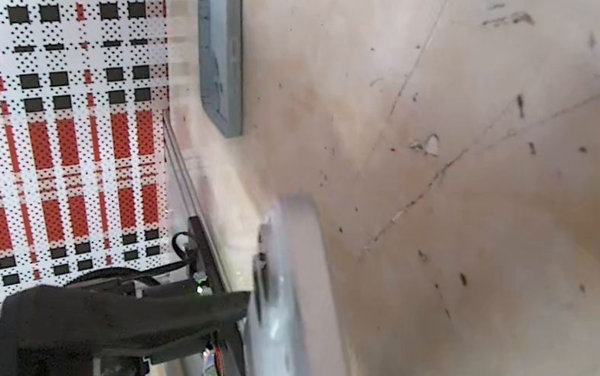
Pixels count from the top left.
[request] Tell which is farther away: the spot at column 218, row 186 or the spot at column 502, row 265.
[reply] spot at column 218, row 186
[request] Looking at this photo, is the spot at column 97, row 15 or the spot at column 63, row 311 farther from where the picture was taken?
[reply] spot at column 97, row 15
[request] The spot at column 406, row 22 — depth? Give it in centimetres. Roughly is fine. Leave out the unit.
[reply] 16
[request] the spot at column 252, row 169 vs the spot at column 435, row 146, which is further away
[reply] spot at column 252, row 169
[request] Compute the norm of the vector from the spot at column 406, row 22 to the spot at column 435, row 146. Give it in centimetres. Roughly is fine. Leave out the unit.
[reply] 4
